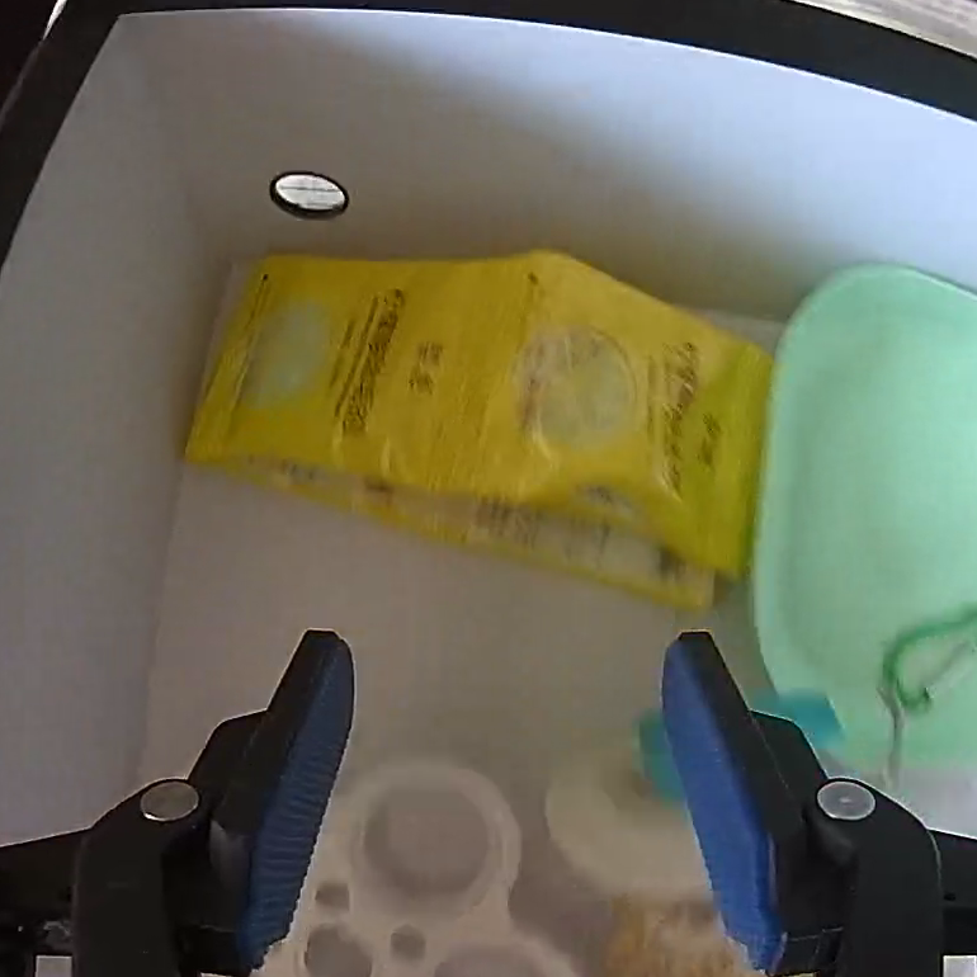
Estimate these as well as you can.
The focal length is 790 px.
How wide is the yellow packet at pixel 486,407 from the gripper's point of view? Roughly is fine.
8 cm.
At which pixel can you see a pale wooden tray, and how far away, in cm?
No pale wooden tray in this image.
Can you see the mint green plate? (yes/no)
Yes.
